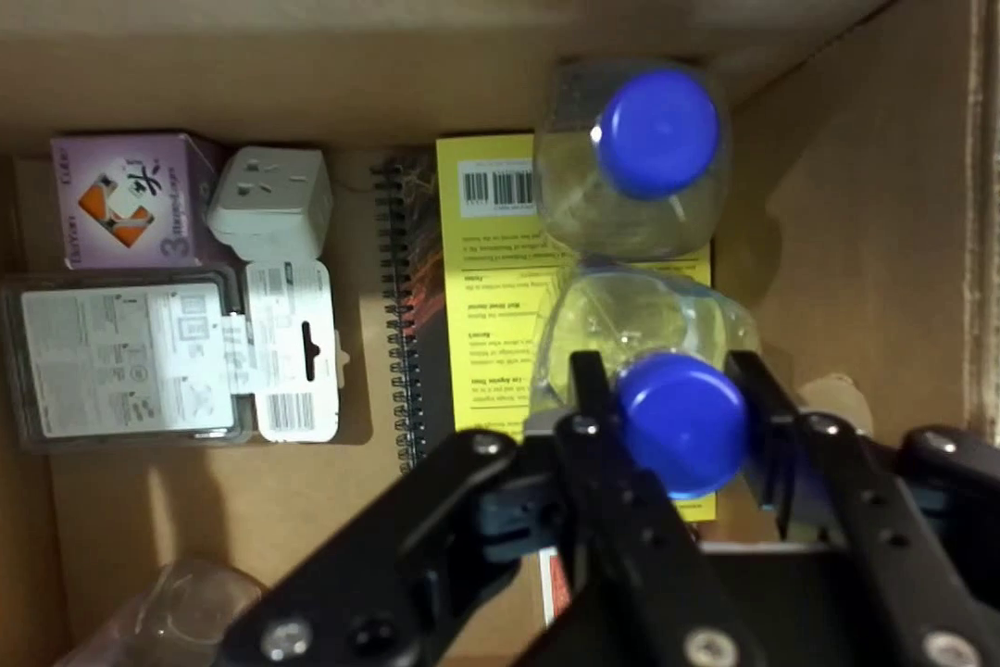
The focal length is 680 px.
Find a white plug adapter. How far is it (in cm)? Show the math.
Pixel: (272, 200)
Edge pixels: (269, 147), (269, 260)
Size in pixels = 260 - 147 = 113 px
True size ≈ 5.8 cm
Distance = focal length × true size / size in pixels = 680 × 5.8 / 113 = 34.9 cm
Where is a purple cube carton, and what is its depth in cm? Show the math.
Pixel: (137, 179)
Edge pixels: (139, 134), (143, 267)
Size in pixels = √((143 - 139)² + (267 - 134)²) = 133 px
True size ≈ 6.1 cm
Distance = focal length × true size / size in pixels = 680 × 6.1 / 133 = 31.2 cm
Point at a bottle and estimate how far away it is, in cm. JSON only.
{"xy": [631, 135], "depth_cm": 16.5}
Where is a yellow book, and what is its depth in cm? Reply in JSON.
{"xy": [503, 262], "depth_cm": 34.9}
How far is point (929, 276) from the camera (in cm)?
16.0
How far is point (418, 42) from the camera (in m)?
0.194
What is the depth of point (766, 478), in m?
0.149
